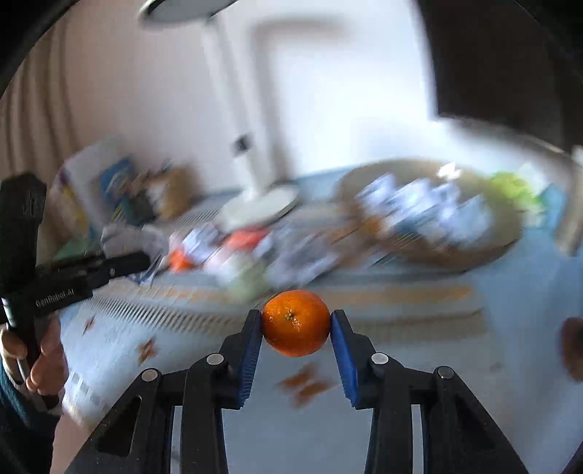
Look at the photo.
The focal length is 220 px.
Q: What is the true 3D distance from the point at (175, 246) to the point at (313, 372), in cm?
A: My estimate is 29.9cm.
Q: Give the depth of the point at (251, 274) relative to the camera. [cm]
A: The camera is 25.2cm from the point at (251, 274).
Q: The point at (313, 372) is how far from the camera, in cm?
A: The camera is 17.7cm from the point at (313, 372).
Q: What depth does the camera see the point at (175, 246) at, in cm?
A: About 34.4cm from the camera.
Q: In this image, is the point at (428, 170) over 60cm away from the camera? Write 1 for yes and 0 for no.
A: 0
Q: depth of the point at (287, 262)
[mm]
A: The point at (287, 262) sits about 245mm away.
